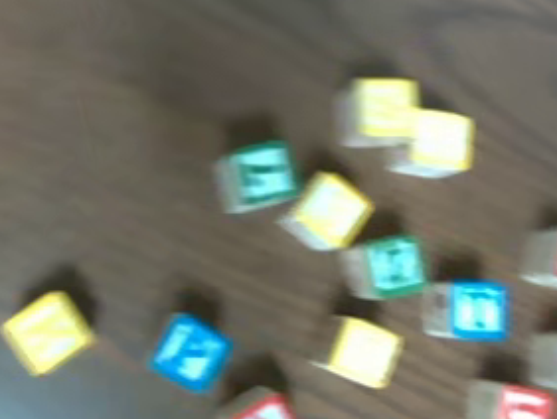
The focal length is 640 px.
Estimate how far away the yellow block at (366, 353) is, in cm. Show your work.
Real size ≈ 3.6 cm
Edges: (334, 343), (395, 363)
Size in the image = √((395 − 334)² + (363 − 343)²) = 64 px
Distance = focal length × real size ÷ size in the image = 640 × 3.6 ÷ 64 = 36.0 cm
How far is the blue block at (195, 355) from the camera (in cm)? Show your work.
Real size ≈ 3.4 cm
Edges: (162, 339), (222, 369)
Size in the image = √((222 − 162)² + (369 − 339)²) = 67 px
Distance = focal length × real size ÷ size in the image = 640 × 3.4 ÷ 67 = 32.5 cm
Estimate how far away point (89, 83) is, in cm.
35.1
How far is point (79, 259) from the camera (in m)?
0.346
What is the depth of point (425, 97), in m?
0.386
